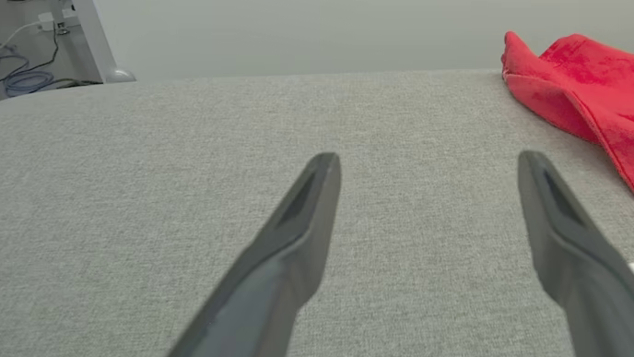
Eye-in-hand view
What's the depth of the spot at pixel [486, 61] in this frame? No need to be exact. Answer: 25 inches
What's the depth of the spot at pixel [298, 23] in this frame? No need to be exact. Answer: 25 inches
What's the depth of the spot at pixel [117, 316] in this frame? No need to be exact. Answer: 9 inches
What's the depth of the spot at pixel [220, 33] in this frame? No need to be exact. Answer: 26 inches
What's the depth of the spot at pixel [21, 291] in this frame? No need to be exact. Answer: 10 inches
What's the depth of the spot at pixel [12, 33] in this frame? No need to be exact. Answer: 60 inches
